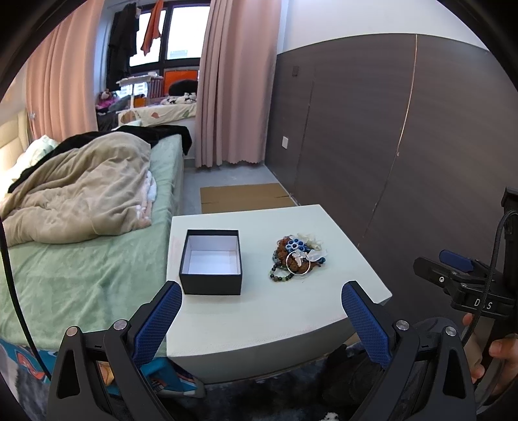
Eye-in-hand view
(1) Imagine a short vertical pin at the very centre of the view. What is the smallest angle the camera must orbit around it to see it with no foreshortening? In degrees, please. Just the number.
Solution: 33
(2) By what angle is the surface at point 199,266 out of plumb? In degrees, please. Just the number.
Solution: 89
